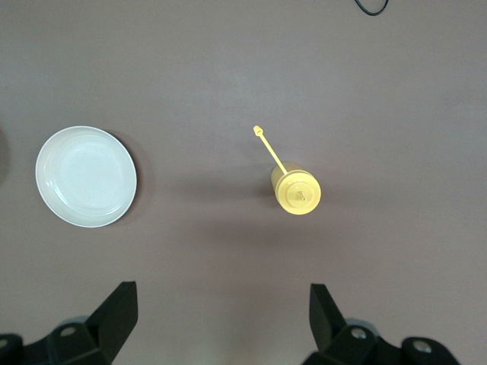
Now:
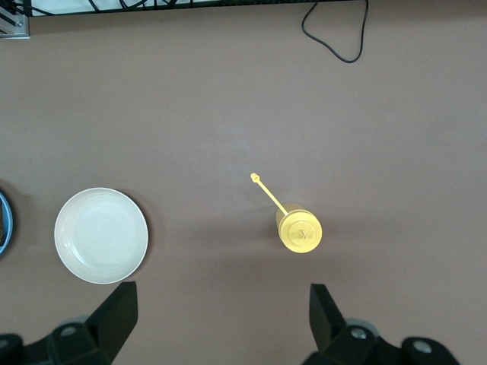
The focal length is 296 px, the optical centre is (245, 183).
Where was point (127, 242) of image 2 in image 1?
[114, 187]
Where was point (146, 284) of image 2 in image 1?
[131, 231]
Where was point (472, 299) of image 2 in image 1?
[451, 273]
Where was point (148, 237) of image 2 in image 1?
[136, 184]
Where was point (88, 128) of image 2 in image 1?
[75, 58]
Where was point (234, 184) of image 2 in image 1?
[232, 137]
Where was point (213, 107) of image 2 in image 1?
[217, 49]
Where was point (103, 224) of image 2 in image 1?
[88, 166]
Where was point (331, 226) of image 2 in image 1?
[328, 190]
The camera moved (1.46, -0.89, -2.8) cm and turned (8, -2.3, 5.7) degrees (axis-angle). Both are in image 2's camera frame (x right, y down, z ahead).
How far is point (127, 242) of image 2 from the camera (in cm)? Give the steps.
In image 1: (114, 187)
Lens distortion: small
Without the rotation = (114, 187) rotated by (-8, 2.3, -5.7) degrees = (129, 241)
Disparity in x = 129 − 127 = 2 px, too small to triangulate
Depth by eye ≈ 61.1 cm
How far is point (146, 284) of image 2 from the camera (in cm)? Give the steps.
In image 1: (131, 231)
Lens distortion: small
Without the rotation = (131, 231) rotated by (-8, 2.3, -5.7) degrees = (148, 285)
Disparity in x = 148 − 146 = 2 px, too small to triangulate
Depth by eye ≈ 61.8 cm
